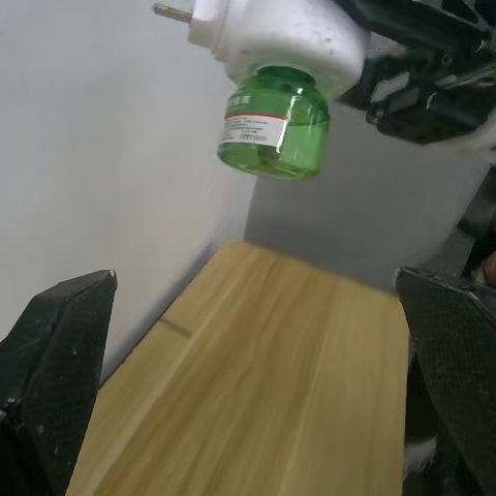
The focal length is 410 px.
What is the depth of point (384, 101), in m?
0.179
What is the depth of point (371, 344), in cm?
48.4
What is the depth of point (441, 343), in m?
0.081
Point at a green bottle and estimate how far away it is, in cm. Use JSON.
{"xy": [278, 118], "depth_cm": 13.6}
